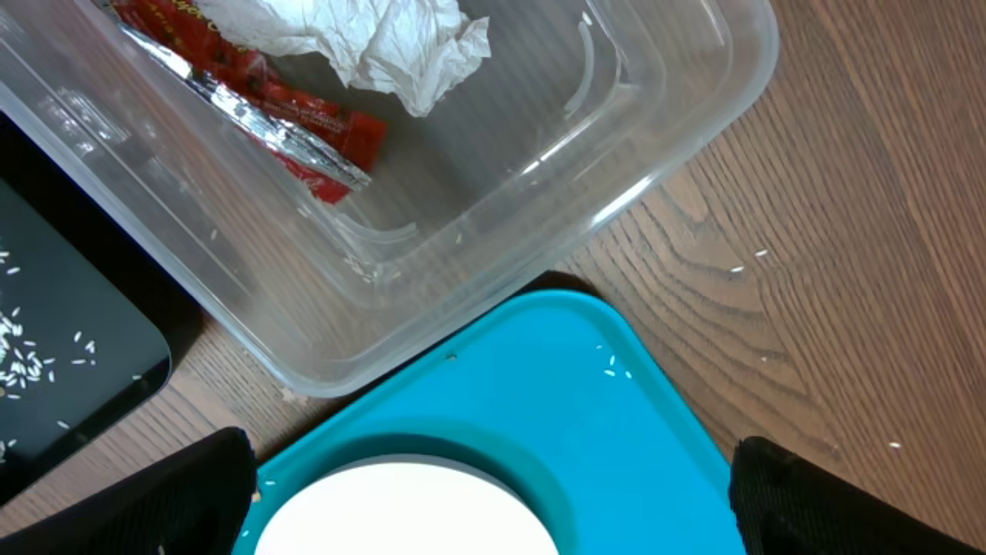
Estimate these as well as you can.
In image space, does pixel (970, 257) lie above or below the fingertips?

Above.

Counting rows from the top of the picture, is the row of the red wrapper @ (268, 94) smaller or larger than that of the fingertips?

Smaller.

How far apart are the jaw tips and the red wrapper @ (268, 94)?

18.1 centimeters.

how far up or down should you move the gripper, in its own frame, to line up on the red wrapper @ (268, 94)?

5.0 centimeters up.

